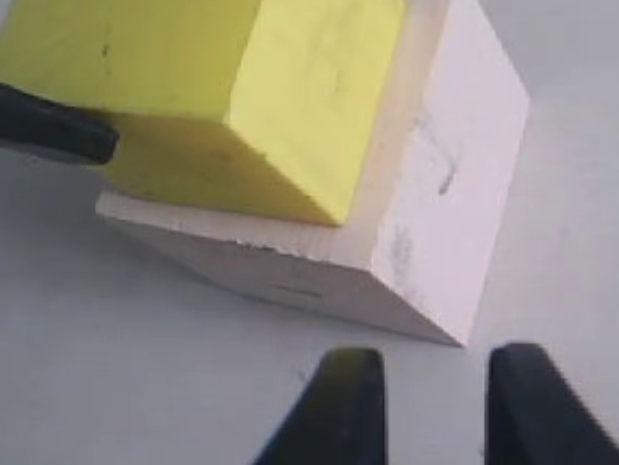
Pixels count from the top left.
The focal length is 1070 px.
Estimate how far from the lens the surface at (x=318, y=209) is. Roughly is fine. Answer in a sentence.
Seen from the camera, the surface at (x=318, y=209) lies at a depth of 24 cm.
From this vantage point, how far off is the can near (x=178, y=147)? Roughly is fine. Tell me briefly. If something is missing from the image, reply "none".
none
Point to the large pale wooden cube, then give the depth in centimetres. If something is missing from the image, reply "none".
(x=435, y=170), 27 cm
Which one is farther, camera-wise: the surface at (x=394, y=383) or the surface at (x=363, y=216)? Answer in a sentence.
Given the surface at (x=394, y=383) and the surface at (x=363, y=216), the farther one from the lens is the surface at (x=394, y=383).
